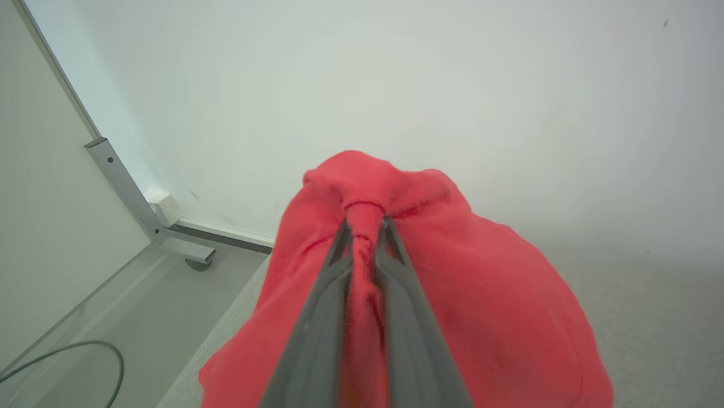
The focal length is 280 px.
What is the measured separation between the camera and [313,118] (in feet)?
1.62

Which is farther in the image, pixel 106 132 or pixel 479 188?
pixel 106 132

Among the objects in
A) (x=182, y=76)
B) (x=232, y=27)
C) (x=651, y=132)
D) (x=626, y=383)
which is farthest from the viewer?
(x=182, y=76)

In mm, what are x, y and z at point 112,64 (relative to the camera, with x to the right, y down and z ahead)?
(-525, -324, 546)

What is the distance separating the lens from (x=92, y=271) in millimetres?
630

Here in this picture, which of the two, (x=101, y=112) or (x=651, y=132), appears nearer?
(x=651, y=132)

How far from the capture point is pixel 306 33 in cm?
41.4

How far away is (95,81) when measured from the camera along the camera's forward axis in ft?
1.81

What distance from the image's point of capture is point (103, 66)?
555 mm

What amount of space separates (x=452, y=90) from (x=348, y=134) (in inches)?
7.39

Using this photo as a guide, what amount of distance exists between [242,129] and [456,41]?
0.42 meters

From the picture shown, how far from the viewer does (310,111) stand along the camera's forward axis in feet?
1.61

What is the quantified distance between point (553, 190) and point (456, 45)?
27.9cm

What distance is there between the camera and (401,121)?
0.45m

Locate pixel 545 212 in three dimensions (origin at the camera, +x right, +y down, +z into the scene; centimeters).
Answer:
(32.1, -1.1, 47.0)

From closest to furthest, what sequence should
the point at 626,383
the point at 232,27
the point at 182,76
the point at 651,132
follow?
the point at 626,383, the point at 651,132, the point at 232,27, the point at 182,76

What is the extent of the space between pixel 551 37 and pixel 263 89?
1.467 feet

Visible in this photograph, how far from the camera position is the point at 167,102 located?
566 millimetres

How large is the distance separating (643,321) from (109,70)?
0.98 m

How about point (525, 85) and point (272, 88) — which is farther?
point (272, 88)

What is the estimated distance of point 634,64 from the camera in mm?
322

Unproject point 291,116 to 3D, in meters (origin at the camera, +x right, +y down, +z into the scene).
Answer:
(-0.129, -0.189, 0.506)

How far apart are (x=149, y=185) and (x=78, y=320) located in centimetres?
38.9
